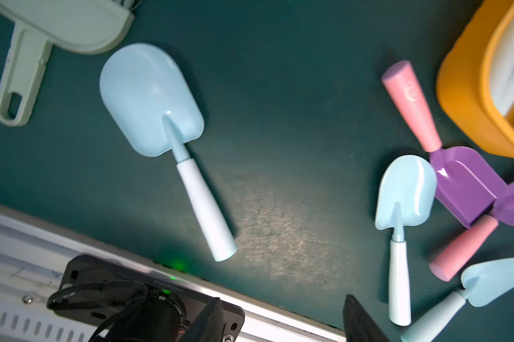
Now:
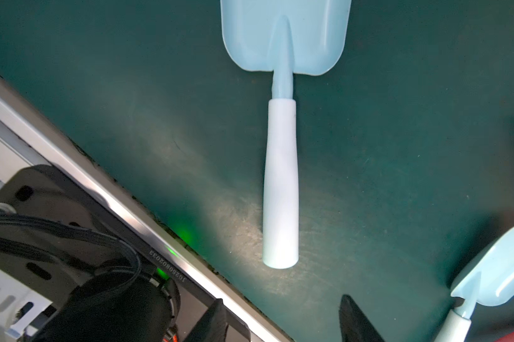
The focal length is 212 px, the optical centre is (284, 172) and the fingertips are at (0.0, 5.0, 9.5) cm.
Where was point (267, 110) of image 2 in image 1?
[178, 171]
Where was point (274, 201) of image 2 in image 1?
[203, 221]
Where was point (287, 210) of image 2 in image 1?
[212, 223]
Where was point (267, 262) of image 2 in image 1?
[215, 259]
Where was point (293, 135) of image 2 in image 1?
[198, 178]
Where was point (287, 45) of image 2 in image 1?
[172, 130]
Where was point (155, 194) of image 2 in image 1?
[146, 246]
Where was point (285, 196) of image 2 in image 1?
[207, 215]
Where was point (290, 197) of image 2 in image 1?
[210, 214]
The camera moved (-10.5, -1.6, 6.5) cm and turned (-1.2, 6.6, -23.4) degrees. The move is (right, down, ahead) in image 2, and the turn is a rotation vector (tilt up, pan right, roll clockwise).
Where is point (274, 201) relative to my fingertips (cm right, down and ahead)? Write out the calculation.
Same point in image 1: (203, 221)
Lens distortion: small
With the camera's turn undone = (203, 221) rotated by (1.2, -6.6, 23.4) degrees = (162, 176)
Shift in x = 162 - 274 = -112 px
Pixels from centre = 162 - 284 = -122 px
Depth = (focal length * move right - pixels from centre * move ahead) / shift = (212 * (-10.5) - (-122) * 6.5) / (-112) = (-2226 - (-793)) / (-112) = -1433 / (-112) = 12.8 cm
Right of the camera ≈ -0.6 cm
Down from the camera ≈ 1.6 cm
From the fingertips = (right, down, depth) - fingertips = (-0.6, 1.6, 12.8) - (0.0, 5.0, 9.5) = (-0.6, -3.4, 3.3) cm
Between the fingers? no
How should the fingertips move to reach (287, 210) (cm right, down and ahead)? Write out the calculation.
Same point in image 1: (212, 223)
Lens distortion: small
With the camera's turn undone = (212, 223) rotated by (1.2, -6.6, 23.4) degrees = (170, 182)
Shift in x = 170 - 287 = -117 px
Pixels from centre = 170 - 284 = -114 px
Depth = (focal length * move right - pixels from centre * move ahead) / shift = (212 * (-10.5) - (-114) * 6.5) / (-117) = (-2226 - (-741)) / (-117) = -1485 / (-117) = 12.7 cm
Right of the camera ≈ 0.2 cm
Down from the camera ≈ 2.1 cm
From the fingertips = (right, down, depth) - fingertips = (0.2, 2.1, 12.7) - (0.0, 5.0, 9.5) = (0.2, -2.9, 3.2) cm
Between the fingers? no
